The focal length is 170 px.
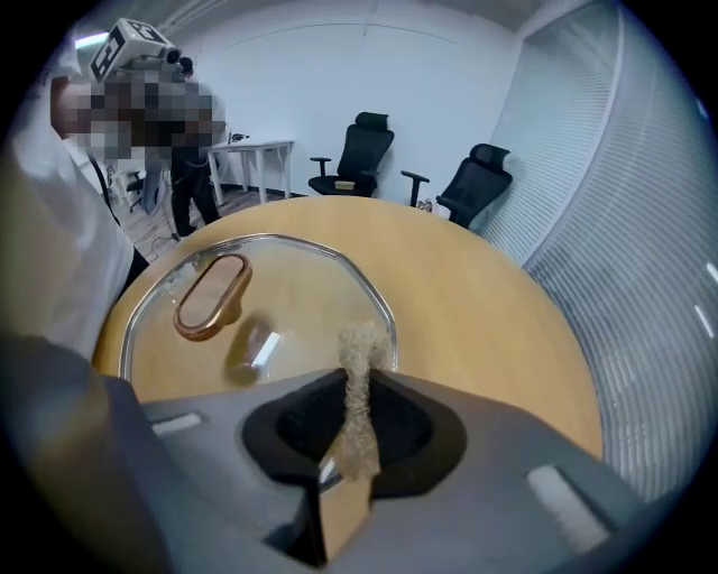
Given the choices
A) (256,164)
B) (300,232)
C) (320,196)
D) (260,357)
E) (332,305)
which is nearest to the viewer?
(260,357)

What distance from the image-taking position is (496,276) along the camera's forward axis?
0.337 metres

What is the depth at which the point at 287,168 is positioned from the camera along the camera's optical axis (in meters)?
1.781

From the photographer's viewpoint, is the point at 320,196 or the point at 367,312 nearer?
the point at 367,312

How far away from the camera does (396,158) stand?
151.7 cm

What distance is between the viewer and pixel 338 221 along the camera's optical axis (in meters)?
0.333

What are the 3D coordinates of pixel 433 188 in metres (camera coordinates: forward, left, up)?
(1.599, -0.788, 1.037)

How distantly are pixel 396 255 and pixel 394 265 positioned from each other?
1.20 inches

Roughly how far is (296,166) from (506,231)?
2.243 m

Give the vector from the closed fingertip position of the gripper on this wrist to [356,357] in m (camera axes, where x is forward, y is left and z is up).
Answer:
(0.003, -0.004, 0.004)

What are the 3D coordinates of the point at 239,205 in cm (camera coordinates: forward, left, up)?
(171.9, 148.9, 98.1)

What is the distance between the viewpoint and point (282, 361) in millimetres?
140

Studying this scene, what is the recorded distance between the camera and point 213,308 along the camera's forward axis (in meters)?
0.090

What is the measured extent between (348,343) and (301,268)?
0.141 metres

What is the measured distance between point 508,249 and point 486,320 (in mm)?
878

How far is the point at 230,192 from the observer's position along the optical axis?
195.0 centimetres

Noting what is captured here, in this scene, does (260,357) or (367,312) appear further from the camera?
(367,312)

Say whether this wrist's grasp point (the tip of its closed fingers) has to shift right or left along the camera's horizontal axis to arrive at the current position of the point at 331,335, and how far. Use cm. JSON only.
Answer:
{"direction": "left", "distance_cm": 2.2}

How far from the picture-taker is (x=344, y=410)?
0.095m

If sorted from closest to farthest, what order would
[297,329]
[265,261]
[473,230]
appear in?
[297,329] < [265,261] < [473,230]

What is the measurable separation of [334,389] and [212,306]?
0.095 meters

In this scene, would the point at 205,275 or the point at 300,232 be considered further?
the point at 300,232

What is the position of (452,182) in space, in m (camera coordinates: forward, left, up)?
(1.203, -0.782, 0.874)

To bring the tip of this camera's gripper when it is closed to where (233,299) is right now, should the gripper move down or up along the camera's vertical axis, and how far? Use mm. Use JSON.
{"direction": "up", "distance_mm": 42}

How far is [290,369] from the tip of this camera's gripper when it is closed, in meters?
0.068

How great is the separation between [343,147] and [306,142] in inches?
18.07

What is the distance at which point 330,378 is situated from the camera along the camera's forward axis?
93 mm
